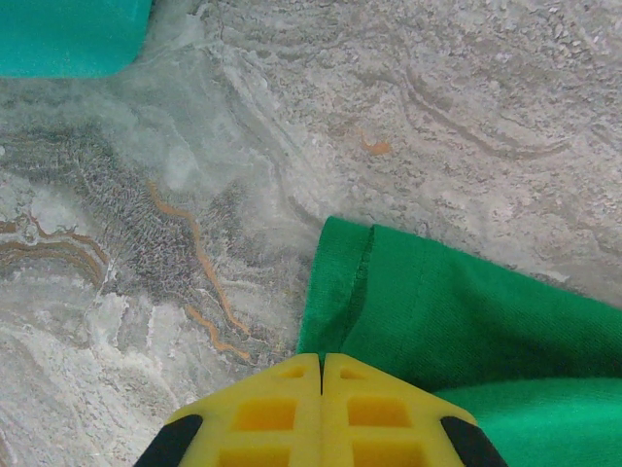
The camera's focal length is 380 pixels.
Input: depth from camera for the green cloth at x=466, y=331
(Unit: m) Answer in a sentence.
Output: Looking through the camera, the green cloth at x=466, y=331 is about 0.116 metres away.
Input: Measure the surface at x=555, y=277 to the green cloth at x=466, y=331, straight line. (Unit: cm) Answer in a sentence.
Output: The vector from the surface at x=555, y=277 to the green cloth at x=466, y=331 has a length of 3.1 centimetres.
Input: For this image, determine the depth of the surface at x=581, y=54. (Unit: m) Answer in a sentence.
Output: From the viewpoint of this photo, the surface at x=581, y=54 is 0.106 metres away.
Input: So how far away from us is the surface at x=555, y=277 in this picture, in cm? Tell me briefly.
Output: The surface at x=555, y=277 sits 11.5 centimetres from the camera.
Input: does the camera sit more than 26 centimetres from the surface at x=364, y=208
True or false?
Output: false
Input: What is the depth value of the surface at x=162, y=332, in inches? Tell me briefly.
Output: The depth of the surface at x=162, y=332 is 5.4 inches.
